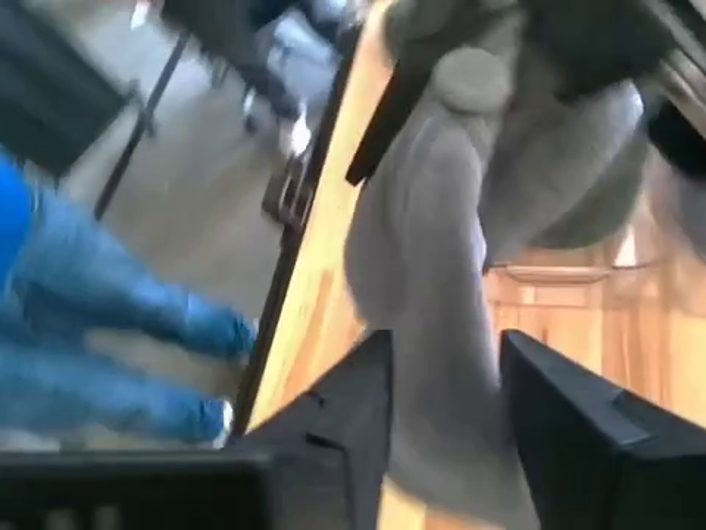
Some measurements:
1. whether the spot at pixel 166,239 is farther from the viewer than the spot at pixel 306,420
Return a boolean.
True
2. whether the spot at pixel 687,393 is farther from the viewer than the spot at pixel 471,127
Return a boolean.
True
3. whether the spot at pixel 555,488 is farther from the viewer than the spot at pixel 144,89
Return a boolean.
False
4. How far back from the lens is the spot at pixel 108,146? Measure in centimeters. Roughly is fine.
Approximately 235 cm.
